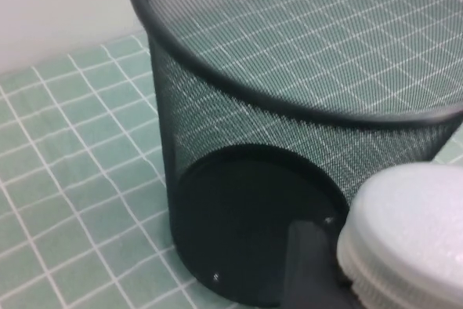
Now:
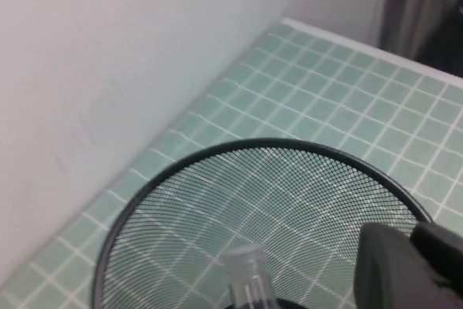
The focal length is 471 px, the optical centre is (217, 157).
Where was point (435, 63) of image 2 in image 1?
out of view
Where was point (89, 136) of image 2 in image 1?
out of view
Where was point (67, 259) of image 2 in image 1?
[105, 61]
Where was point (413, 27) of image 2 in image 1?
out of view
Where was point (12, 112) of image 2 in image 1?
out of view
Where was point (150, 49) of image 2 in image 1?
out of view
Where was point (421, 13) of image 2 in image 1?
out of view
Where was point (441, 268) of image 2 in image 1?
on the gripper
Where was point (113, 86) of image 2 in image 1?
out of view
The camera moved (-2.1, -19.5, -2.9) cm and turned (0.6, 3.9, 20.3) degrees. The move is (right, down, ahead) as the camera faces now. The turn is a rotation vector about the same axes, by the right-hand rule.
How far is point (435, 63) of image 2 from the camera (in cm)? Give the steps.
Match in image 1: out of view, so can't triangulate
Depth ≈ 144.0 cm
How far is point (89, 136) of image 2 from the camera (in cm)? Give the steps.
Match in image 1: out of view, so can't triangulate
Depth ≈ 64.1 cm
